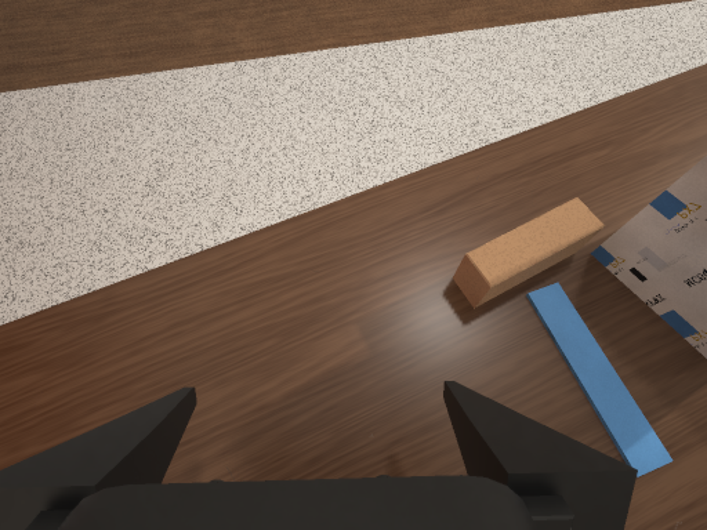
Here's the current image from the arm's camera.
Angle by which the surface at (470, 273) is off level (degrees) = 89
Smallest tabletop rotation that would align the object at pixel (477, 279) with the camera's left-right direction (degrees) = 28
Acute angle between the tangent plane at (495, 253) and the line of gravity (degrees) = 90
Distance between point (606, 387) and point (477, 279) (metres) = 0.088
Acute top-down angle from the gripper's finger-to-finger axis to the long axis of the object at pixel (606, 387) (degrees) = 72
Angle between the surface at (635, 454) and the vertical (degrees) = 89
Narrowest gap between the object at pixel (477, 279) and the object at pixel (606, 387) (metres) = 0.008
